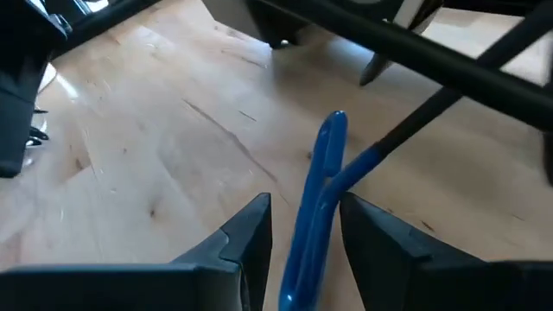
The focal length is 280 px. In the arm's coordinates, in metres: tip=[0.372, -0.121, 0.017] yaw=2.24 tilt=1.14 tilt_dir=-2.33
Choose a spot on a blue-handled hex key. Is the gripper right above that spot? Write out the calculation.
Blue-handled hex key: at (315, 199)
Spot straight below the gripper: (312, 213)
Offset right in the image: about 0.001 m
Offset up in the image: about 0.012 m
Image right, in the arm's axes = (cos(yaw), sin(yaw)) = (cos(2.24), sin(2.24)) = (-0.620, 0.784)
Image up, in the arm's axes = (-sin(yaw), cos(yaw)) = (-0.784, -0.620)
Move = offset right * image right + offset up * image up = 0.001 * (-0.620, 0.784) + 0.012 * (-0.784, -0.620) = (-0.010, -0.007) m
New position = tip + move = (0.372, -0.121) + (-0.010, -0.007) = (0.362, -0.128) m
Length of the move = sqrt((-0.010)^2 + (-0.007)^2) = 0.012 m
Lined up (within 0.02 m)? 0.012 < 0.02, so yes
